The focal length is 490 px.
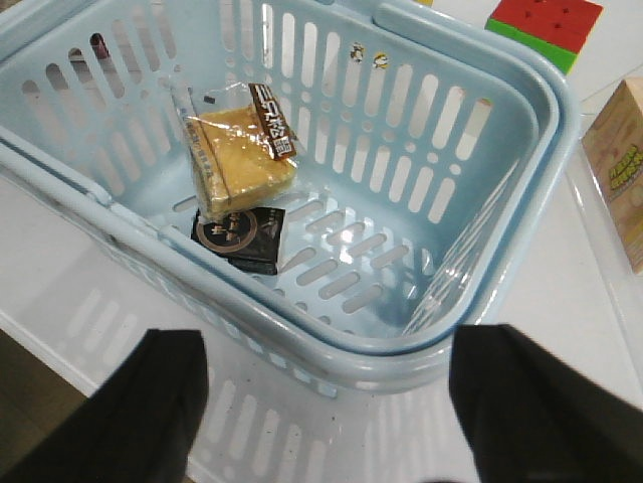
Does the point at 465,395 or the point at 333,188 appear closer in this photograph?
the point at 465,395

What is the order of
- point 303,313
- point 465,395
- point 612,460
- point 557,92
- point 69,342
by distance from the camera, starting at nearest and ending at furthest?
point 612,460 → point 465,395 → point 303,313 → point 557,92 → point 69,342

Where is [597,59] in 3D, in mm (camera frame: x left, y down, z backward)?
(-326, -198, -583)

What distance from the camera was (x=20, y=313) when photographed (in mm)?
390

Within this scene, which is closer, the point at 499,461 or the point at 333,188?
the point at 499,461

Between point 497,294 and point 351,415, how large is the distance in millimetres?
192

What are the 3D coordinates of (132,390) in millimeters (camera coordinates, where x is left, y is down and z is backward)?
(32, 28, -86)

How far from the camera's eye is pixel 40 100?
31.7 cm

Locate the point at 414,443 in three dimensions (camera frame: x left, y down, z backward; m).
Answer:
(-0.068, 0.150, -0.352)

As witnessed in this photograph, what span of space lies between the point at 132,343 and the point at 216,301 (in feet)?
0.692

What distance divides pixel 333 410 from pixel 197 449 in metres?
0.098

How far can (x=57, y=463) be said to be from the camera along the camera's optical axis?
0.070 meters

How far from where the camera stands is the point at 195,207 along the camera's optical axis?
0.442m

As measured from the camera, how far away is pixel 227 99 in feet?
1.314

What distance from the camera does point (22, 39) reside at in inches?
11.62

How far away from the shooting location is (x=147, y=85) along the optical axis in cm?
39.3

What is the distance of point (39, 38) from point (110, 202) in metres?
0.144

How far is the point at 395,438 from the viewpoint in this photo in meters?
0.353

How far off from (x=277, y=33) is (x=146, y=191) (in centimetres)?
18.0

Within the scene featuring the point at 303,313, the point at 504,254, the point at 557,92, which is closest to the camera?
the point at 303,313

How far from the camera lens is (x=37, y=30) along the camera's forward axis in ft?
0.992

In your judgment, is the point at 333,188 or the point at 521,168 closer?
the point at 521,168

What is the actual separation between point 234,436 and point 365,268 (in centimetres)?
16.3
